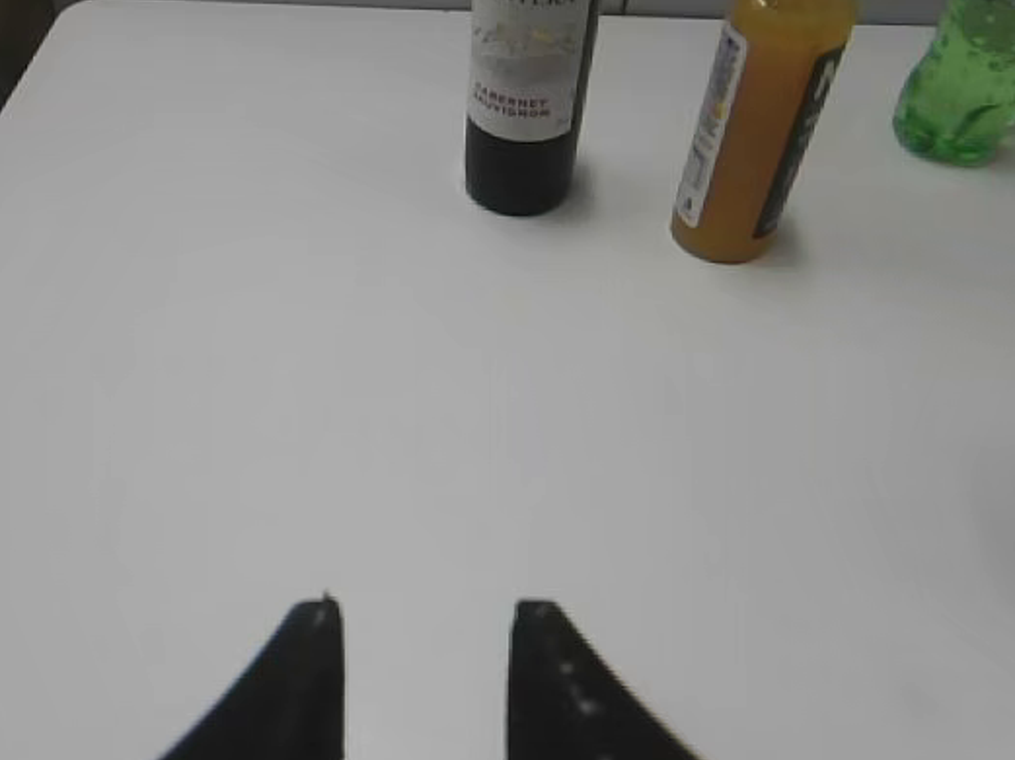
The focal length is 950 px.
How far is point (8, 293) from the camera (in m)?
0.47
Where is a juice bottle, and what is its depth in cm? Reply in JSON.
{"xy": [789, 26], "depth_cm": 38.2}
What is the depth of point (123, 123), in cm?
56.8
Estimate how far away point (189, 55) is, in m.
0.62
